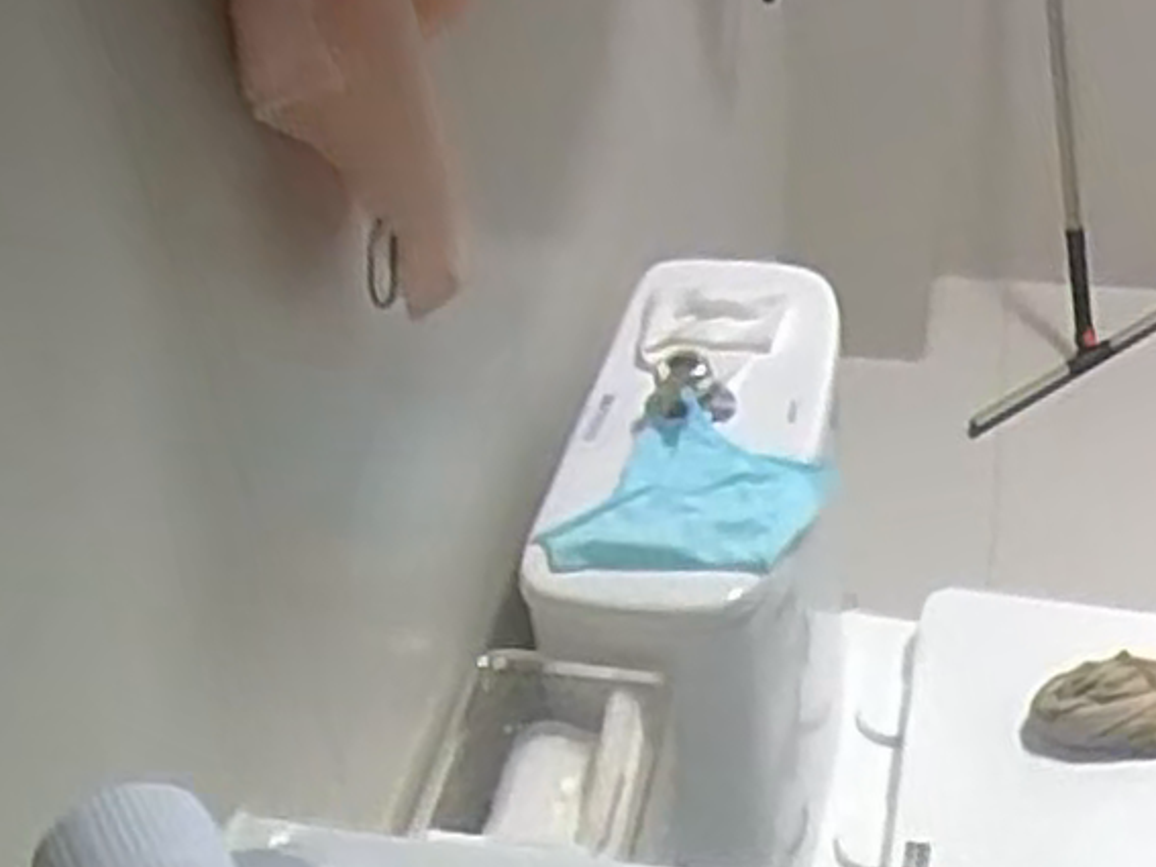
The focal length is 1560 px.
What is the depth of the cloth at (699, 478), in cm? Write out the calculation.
Endpoints: (538, 535), (806, 533)
True span ≈ 16.3 cm
Apparent span = √((806 − 538)² + (535 − 533)²) = 268 px
Distance from the camera = focal length × true span ÷ apparent span = 1560 × 16.3 ÷ 268 = 94.9 cm
